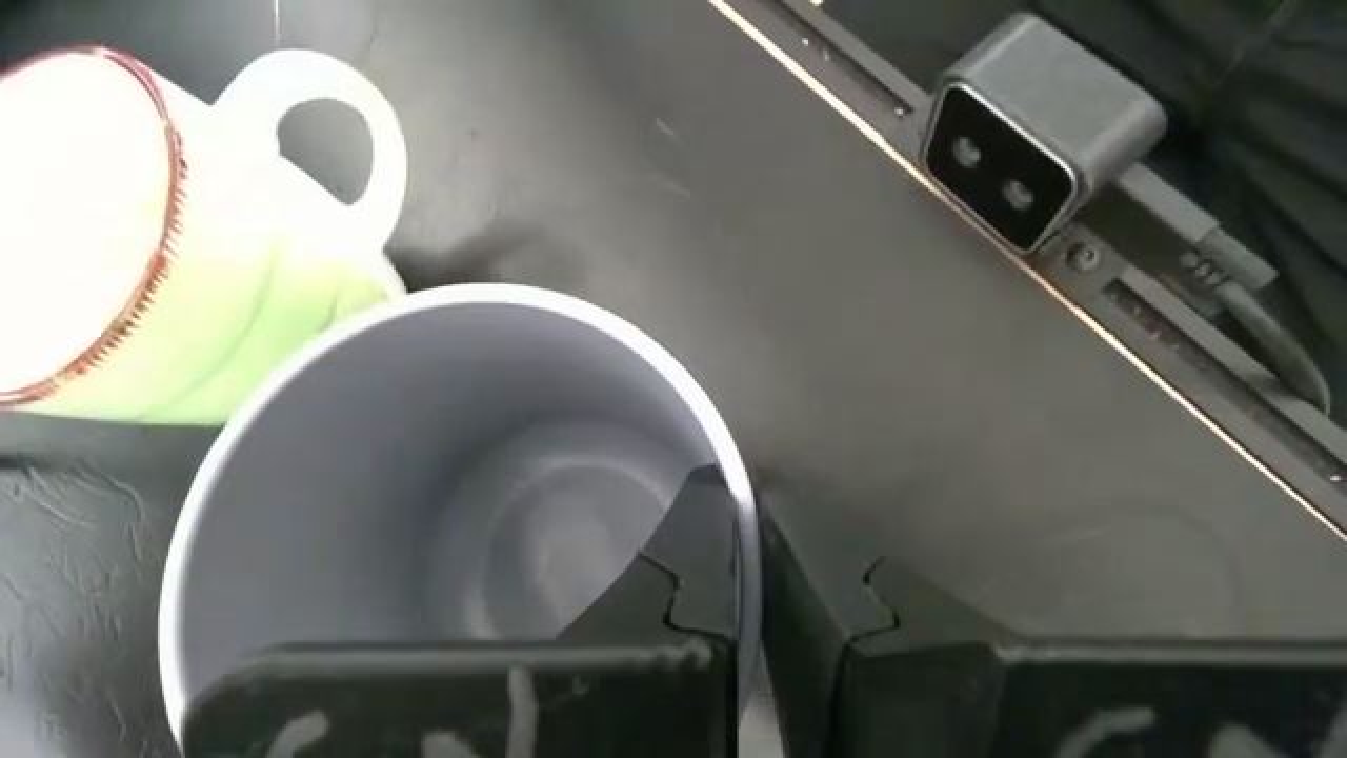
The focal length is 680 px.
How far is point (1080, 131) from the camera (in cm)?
15.2
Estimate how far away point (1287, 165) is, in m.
0.408
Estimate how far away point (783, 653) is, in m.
0.081
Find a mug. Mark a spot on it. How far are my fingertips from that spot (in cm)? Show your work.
Where the fingertips would meet: at (742, 504), depth ≈ 11.0 cm
Mug: at (190, 255), depth ≈ 14.8 cm
Forward = object depth - fingertip depth = 14.8 - 11.0 = 3.8 cm
Right of the fingertips ≈ -11.7 cm
Down from the fingertips ≈ -4.8 cm
Distance = sqrt(forward^2 + right^2 + down^2) = sqrt(3.8^2 + (-11.7)^2 + (-4.8)^2) = 13.2 cm
